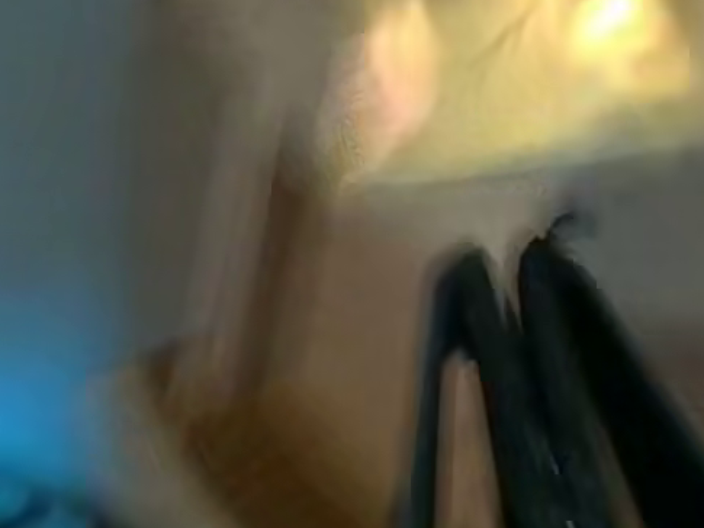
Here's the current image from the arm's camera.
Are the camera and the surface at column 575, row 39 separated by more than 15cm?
Yes.

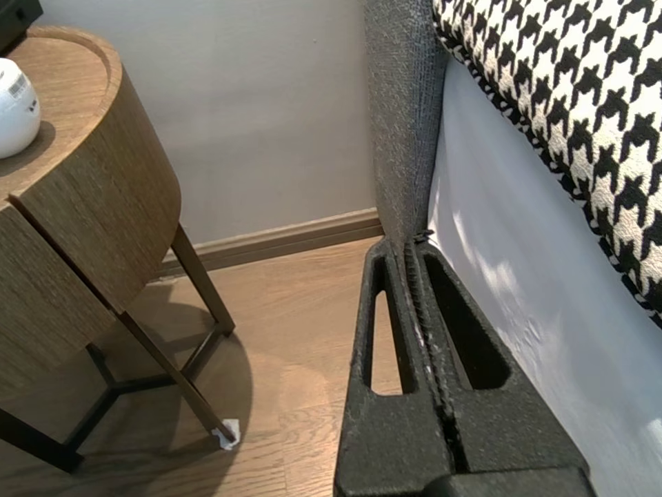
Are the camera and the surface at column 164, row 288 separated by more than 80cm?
Yes.

